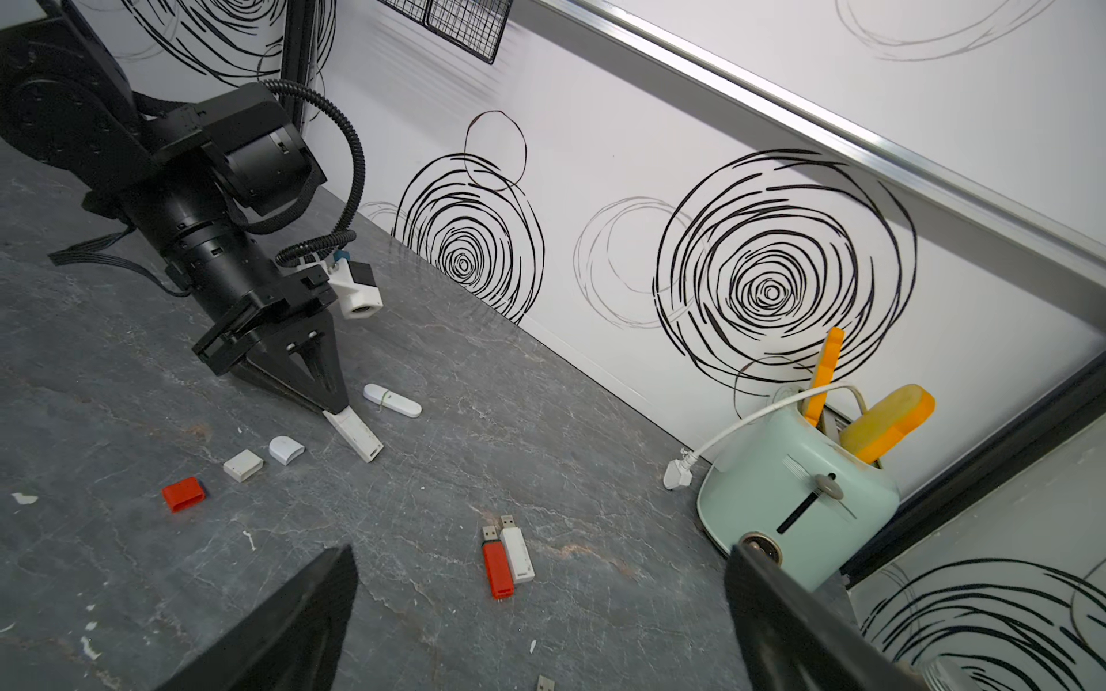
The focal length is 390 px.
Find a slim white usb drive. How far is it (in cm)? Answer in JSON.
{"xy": [353, 433], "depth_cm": 33.7}
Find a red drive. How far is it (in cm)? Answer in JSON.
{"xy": [499, 568], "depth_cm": 30.7}
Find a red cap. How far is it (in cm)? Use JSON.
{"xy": [184, 493], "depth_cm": 25.3}
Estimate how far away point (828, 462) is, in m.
0.367
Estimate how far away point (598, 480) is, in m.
0.452
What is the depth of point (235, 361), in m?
0.286
